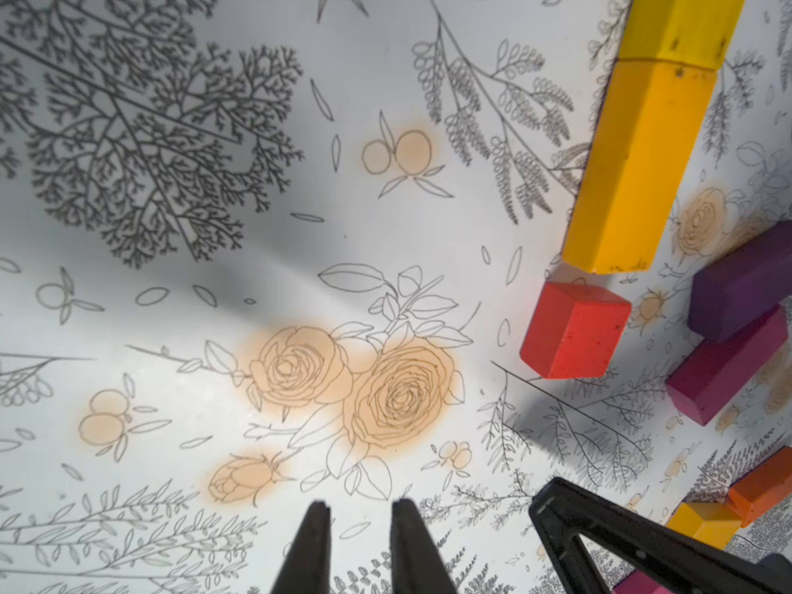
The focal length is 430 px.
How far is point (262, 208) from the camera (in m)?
0.10
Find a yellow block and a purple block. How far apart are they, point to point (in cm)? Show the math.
Yellow block: pixel (658, 98), depth ≈ 12.1 cm
Purple block: pixel (762, 271), depth ≈ 18.2 cm
Offset in the image plane ≈ 9.9 cm
Depth offset = 18.2 − 12.1 = 6.1 cm
Straight-line distance = √(offset in the image plane² + depth offset²) = √(9.9² + 6.1²) = 11.6 cm
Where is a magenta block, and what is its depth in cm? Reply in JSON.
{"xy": [721, 366], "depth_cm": 20.1}
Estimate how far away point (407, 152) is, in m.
0.12
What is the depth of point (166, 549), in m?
0.13
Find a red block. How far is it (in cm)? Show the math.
Location: (582, 316)
Opposite edges: (532, 317), (615, 348)
Size in the image = √((615 − 532)² + (348 − 317)²) = 89 px
Real size ≈ 3.3 cm
Distance = focal length × real size / size in the image = 430 × 3.3 / 89 = 15.9 cm
